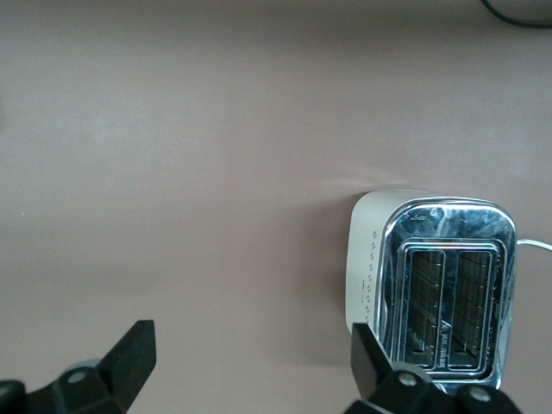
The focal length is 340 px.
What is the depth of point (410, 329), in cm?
43.1
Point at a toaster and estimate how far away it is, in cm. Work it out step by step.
Pixel: (429, 276)
Opposite edges: (346, 283), (511, 300)
Size in pixels = √((511 - 346)² + (300 - 283)²) = 166 px
Actual size ≈ 20.7 cm
Distance = focal length · actual size / size in pixels = 340 · 20.7 / 166 = 42.4 cm
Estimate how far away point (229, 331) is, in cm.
55.7
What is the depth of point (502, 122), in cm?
52.4
